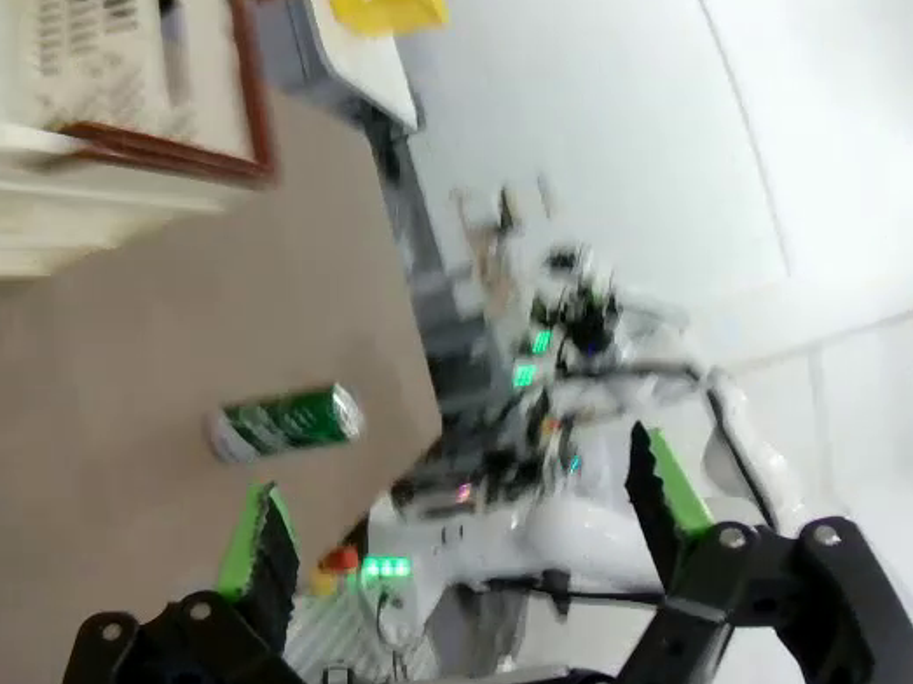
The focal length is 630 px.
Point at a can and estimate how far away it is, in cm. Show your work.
Pixel: (311, 417)
Edge pixels: (280, 397), (289, 449)
Apparent size = sqrt((289 - 280)**2 + (449 - 397)**2) = 53 px
Actual size ~ 4.4 cm
Distance from the camera = focal length * actual size / apparent size = 630 * 4.4 / 53 = 52.3 cm
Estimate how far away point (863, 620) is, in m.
0.07
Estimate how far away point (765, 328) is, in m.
3.81
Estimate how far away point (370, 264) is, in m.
1.02
